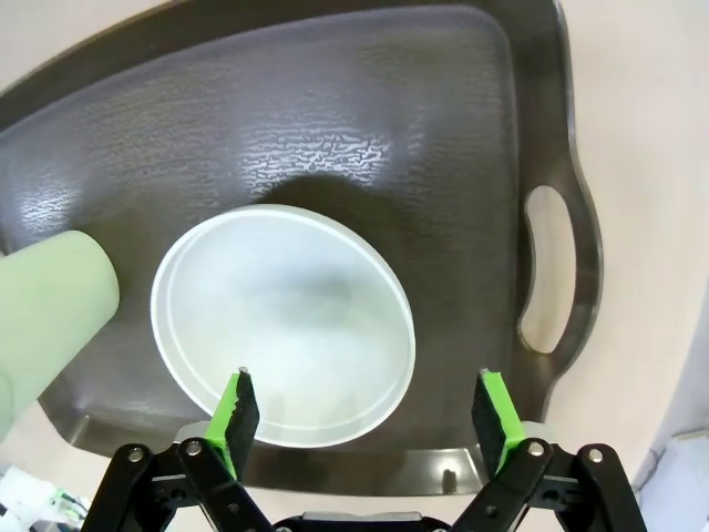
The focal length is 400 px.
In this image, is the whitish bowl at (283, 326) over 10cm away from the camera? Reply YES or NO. YES.
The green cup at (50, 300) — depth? Approximately 15.5cm.
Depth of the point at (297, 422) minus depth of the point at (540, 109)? 4.3cm farther.
